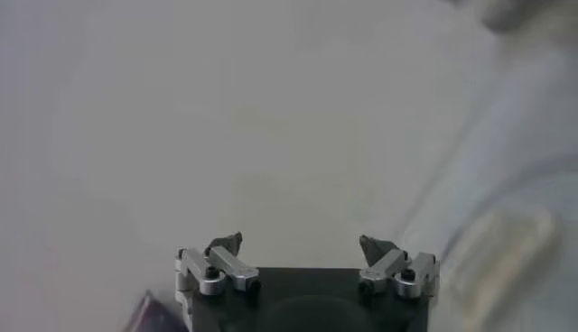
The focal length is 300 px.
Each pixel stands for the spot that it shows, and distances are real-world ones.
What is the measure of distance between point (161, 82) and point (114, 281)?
0.527 meters

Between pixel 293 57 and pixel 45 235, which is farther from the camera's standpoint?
pixel 45 235

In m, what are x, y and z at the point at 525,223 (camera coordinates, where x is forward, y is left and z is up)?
(0.342, -0.273, -0.065)

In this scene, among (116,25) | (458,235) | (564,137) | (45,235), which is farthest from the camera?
(45,235)

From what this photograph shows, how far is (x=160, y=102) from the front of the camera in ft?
2.212

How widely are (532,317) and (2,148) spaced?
1.077m

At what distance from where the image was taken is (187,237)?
2.370 feet

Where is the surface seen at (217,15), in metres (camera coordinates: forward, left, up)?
(0.628, 0.156, 0.322)

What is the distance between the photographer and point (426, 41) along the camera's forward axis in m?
0.593

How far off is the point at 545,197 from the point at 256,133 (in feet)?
1.652

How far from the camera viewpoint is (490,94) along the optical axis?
0.572 meters

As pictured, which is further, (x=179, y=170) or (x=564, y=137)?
(x=179, y=170)

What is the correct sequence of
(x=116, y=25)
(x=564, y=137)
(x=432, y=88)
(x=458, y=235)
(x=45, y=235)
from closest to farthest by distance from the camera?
(x=564, y=137), (x=458, y=235), (x=432, y=88), (x=116, y=25), (x=45, y=235)

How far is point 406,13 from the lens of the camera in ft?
1.928

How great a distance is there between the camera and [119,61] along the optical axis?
0.670 m

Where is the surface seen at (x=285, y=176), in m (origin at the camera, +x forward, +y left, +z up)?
(0.670, 0.010, -0.021)

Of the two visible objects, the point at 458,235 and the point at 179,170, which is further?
the point at 179,170

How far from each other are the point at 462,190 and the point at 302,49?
0.410 m

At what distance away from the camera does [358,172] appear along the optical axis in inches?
25.67

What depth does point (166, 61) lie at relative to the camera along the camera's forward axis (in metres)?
0.657

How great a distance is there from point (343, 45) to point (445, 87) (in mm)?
226

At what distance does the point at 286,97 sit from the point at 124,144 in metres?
0.404

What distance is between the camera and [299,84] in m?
0.633
